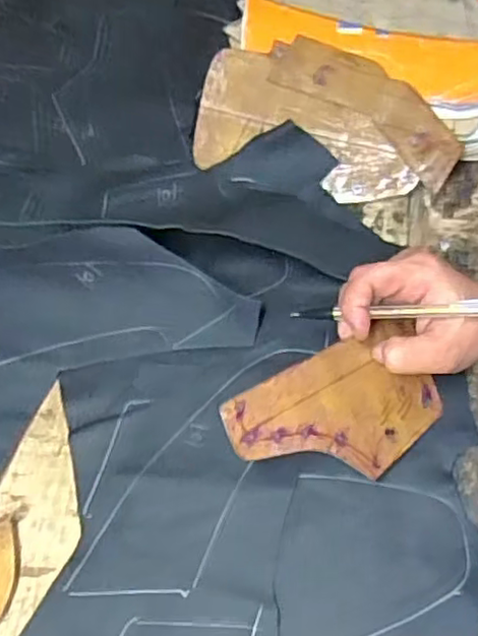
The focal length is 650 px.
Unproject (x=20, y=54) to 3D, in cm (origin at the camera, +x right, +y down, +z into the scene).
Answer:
(-16.3, -20.0, 57.4)

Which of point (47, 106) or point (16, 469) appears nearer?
point (16, 469)

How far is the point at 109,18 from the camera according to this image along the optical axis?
570mm

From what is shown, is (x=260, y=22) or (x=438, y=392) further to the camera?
(x=260, y=22)

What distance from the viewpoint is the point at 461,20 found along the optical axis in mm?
477

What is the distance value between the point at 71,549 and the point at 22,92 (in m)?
0.352

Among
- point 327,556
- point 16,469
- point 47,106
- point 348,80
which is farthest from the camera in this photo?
point 47,106

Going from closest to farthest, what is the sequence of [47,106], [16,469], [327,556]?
[327,556] → [16,469] → [47,106]

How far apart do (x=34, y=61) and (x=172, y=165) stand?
0.152 meters

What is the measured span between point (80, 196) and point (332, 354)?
0.235 meters

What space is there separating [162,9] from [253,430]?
0.381 metres

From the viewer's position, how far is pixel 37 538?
16.21 inches

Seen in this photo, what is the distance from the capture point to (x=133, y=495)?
1.341 feet

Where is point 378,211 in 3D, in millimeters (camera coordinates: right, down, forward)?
(104, -75, 479)

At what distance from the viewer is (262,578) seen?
0.376 meters

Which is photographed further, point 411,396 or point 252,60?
point 252,60

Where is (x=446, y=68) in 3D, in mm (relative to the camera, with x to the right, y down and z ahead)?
(150, -175, 471)

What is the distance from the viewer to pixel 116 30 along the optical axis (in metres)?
0.568

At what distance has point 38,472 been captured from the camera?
43.0 cm

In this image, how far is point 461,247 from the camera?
457mm

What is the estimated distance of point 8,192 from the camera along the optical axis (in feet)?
1.697

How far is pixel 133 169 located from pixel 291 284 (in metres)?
0.150

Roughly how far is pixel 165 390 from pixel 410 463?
166 millimetres
